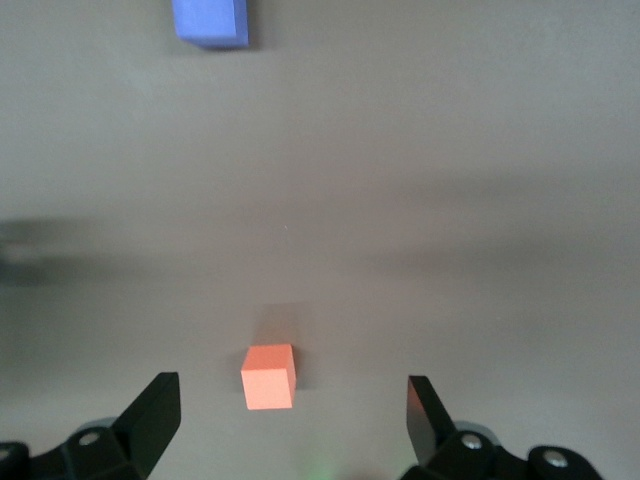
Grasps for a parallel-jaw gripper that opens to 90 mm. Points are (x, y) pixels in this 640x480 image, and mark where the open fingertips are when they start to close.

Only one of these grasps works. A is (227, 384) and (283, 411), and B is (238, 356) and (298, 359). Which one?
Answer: B

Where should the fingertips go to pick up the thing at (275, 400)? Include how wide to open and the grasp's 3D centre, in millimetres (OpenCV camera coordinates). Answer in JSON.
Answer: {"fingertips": [[238, 377], [302, 373]], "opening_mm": 89, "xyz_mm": [-73, 187, 540]}

